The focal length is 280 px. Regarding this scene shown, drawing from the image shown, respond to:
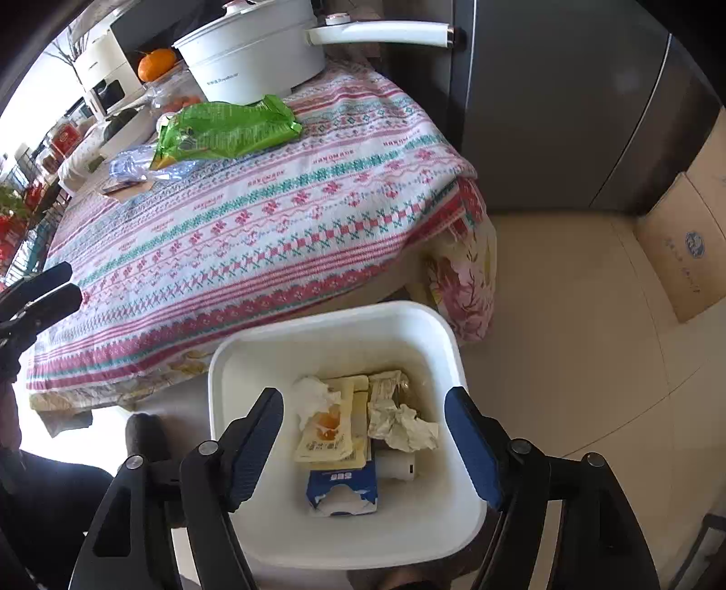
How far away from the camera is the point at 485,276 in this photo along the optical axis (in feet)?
1.04

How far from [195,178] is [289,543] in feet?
1.39

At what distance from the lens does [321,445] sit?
336 millimetres

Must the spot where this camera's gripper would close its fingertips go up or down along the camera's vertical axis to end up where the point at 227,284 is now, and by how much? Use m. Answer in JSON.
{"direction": "up", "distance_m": 0.064}

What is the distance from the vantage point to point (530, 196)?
1.552 feet

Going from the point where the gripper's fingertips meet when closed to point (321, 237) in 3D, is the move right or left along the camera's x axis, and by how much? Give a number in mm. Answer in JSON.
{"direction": "left", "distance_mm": 33}

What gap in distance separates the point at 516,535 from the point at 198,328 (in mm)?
258

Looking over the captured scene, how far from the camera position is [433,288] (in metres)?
0.37

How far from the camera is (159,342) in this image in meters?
0.21

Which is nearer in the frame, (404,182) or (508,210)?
(404,182)

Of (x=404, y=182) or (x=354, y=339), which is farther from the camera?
(x=354, y=339)

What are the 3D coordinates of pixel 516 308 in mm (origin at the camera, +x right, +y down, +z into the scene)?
(291, -20, 480)

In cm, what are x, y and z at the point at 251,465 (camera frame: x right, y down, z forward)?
(-3.7, 4.7, 7.6)

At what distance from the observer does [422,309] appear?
22.6cm

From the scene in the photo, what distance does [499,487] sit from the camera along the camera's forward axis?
6.1 cm

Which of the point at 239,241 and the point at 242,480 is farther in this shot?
the point at 239,241

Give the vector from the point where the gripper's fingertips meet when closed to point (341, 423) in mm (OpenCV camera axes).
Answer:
(-31, 100, 219)

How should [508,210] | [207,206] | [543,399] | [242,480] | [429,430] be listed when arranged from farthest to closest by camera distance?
[508,210] > [543,399] > [429,430] > [207,206] > [242,480]

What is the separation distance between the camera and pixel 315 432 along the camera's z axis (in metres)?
0.35

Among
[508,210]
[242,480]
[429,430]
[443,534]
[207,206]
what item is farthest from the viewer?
[508,210]

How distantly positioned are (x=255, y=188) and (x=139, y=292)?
16.2 centimetres

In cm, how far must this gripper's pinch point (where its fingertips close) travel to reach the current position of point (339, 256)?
11.2

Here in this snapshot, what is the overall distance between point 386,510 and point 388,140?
1.333 feet

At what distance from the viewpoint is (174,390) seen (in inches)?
19.66

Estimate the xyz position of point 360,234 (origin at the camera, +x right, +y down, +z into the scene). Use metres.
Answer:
(-0.003, -0.062, 0.199)

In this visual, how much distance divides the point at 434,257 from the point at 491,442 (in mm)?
257

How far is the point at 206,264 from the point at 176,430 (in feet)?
1.55
